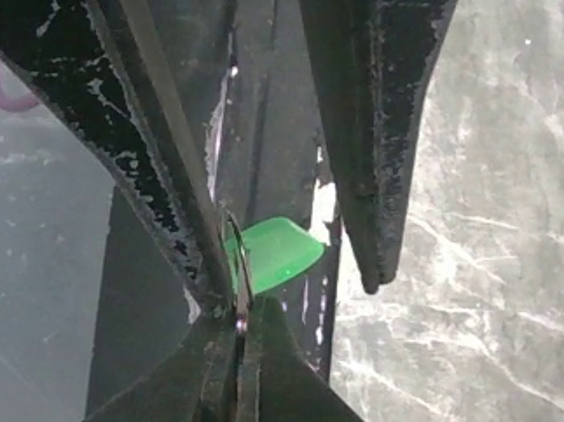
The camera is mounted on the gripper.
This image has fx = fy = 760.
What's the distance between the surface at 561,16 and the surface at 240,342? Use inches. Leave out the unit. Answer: 11.4
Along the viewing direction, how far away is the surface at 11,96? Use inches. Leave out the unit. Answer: 16.7
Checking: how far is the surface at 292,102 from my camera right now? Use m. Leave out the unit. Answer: 0.378
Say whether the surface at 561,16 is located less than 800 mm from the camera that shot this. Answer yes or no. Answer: yes
